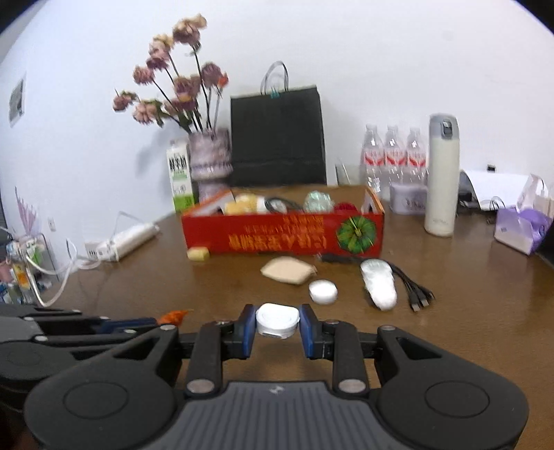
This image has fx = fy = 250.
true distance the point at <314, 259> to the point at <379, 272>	10.3 cm
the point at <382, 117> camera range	62.6 cm
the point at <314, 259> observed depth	37.6 cm
